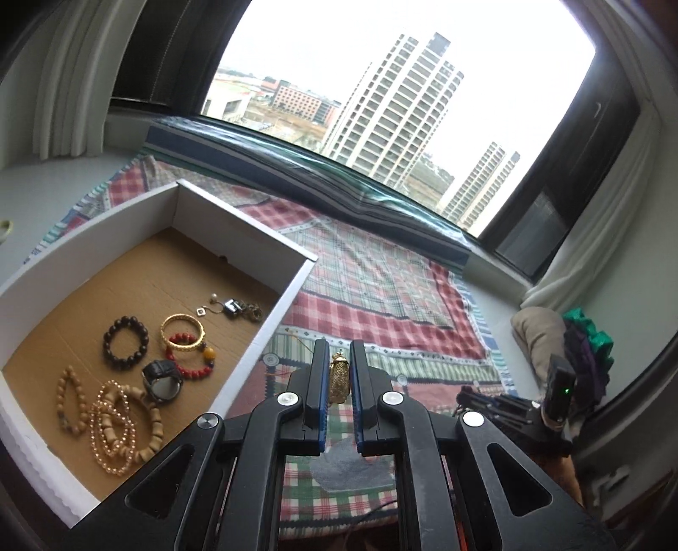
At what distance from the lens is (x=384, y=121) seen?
0.736 metres

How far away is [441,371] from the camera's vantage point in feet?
1.661

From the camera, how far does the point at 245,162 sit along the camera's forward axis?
63.2 centimetres

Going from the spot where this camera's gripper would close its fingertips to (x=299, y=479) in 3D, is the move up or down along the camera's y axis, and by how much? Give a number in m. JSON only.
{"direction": "down", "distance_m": 0.199}

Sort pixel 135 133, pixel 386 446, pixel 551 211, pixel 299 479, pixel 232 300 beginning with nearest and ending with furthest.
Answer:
pixel 386 446 < pixel 299 479 < pixel 232 300 < pixel 135 133 < pixel 551 211

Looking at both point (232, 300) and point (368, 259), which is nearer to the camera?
point (232, 300)

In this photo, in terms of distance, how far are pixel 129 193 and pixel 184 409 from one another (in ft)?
1.565

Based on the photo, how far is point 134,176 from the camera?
450mm

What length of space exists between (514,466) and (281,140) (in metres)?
0.878

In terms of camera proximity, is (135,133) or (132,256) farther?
(135,133)

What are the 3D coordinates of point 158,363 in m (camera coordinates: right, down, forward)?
(-0.179, 0.083, 0.208)

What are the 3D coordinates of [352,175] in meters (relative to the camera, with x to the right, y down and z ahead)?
(0.049, -0.330, 0.772)

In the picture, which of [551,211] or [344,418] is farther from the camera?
[551,211]

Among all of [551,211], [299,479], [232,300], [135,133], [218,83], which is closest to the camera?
[299,479]

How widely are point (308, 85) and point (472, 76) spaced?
0.574 m

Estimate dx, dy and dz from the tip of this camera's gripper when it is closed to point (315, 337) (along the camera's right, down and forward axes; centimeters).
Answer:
(-3.5, 5.9, 29.4)

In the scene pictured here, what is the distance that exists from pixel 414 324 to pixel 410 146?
0.611m

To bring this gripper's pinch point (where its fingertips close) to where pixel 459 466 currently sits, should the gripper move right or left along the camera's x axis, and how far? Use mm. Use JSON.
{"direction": "right", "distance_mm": 35}

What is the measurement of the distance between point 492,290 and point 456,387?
76.9cm

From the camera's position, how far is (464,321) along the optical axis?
0.717m

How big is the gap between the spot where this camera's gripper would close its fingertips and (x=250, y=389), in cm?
23.6

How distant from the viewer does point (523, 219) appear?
3.333 ft

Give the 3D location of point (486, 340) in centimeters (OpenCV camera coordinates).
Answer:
(46.1, 18.5, 69.8)

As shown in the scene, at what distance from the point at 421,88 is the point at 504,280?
91.2 centimetres

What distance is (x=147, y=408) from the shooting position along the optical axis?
0.209 meters

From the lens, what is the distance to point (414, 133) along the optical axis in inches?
30.13

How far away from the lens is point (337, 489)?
0.249m
